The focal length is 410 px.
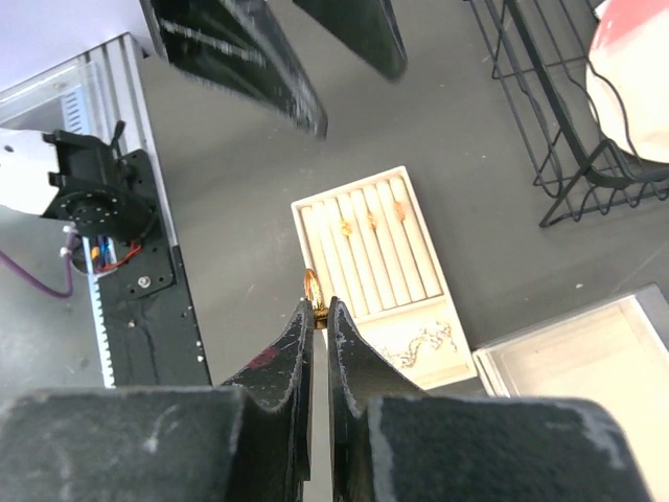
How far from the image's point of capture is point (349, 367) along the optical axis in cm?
8.8

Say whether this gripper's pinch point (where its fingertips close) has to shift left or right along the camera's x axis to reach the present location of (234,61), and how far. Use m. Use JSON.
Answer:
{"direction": "left", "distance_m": 0.038}

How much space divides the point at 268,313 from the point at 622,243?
1.238ft

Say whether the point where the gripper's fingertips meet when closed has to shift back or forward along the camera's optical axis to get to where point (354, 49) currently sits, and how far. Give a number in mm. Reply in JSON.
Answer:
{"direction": "forward", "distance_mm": 51}

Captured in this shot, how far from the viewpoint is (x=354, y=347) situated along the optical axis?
100 mm

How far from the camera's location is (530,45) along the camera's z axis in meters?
0.32

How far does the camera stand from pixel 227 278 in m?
0.49

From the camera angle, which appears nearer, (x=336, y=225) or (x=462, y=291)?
(x=462, y=291)

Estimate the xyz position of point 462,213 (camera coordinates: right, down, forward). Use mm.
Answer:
(140, -44, 448)

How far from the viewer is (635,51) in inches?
15.89

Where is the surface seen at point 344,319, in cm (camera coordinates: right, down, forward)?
(0.3, 2.0, 12.5)

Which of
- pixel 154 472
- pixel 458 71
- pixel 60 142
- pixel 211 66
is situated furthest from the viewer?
pixel 458 71

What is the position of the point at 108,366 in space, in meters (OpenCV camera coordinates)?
(-0.272, 0.135, 0.488)

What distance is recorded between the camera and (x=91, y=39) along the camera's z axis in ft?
2.02

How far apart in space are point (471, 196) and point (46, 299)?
1.806ft

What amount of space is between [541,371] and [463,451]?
0.37 m

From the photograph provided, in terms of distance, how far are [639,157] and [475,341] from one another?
0.805ft

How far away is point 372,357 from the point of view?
0.10 meters

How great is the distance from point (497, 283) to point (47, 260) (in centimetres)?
57.0

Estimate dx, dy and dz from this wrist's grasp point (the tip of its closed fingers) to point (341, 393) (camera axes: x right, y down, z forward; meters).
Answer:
(0.005, 0.005, -0.076)

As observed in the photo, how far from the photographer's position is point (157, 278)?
498mm

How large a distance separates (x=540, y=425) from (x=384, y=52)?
7.55 inches

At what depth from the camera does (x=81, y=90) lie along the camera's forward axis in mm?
609

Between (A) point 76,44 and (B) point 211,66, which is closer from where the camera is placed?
(B) point 211,66

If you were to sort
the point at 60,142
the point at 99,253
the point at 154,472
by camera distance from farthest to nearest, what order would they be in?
1. the point at 99,253
2. the point at 60,142
3. the point at 154,472

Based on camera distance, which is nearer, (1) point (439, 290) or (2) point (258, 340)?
(1) point (439, 290)

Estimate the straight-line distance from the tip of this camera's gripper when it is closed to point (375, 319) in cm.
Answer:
28.3
